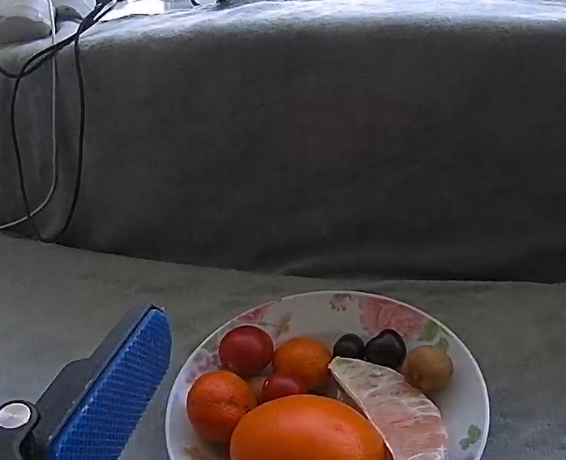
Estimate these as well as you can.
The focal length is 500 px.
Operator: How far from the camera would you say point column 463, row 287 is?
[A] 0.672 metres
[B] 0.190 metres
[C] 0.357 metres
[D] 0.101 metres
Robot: C
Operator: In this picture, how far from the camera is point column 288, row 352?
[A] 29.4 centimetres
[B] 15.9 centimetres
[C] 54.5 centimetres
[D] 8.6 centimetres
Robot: A
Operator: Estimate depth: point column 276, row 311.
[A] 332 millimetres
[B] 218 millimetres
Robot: A
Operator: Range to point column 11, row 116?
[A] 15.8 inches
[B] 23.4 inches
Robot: A
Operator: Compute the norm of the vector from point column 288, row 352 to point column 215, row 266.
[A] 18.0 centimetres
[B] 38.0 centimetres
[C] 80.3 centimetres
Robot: A
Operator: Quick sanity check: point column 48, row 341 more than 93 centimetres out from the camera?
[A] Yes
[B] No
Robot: B
